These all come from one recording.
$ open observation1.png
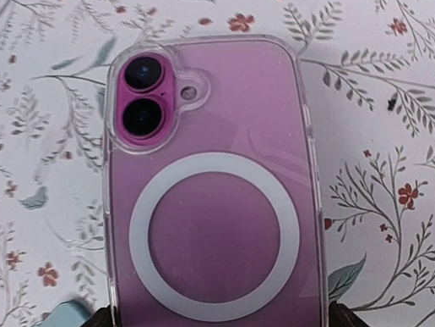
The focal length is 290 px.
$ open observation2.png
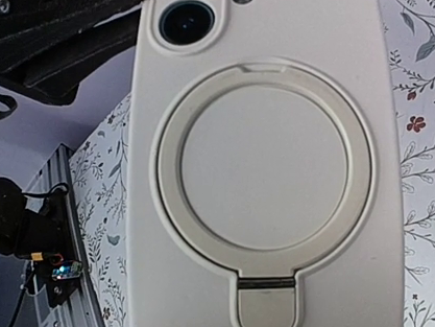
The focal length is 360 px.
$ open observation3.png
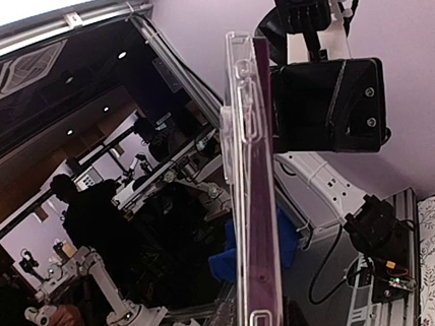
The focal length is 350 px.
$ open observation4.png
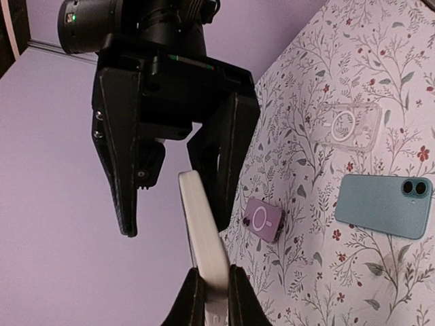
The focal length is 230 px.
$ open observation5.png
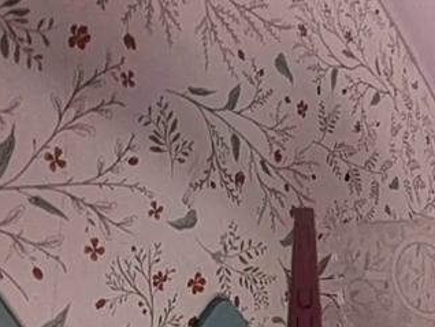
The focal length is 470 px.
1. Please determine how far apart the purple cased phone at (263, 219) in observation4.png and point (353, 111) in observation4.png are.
Roughly 28.4 cm.
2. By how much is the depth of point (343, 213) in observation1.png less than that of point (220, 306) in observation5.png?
22.2 cm.
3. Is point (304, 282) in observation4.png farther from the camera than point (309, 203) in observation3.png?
No.
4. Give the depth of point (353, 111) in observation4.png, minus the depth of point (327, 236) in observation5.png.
-14.1 cm.
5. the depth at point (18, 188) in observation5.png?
Roughly 25.9 cm.
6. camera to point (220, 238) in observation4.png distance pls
Roughly 9.3 cm.
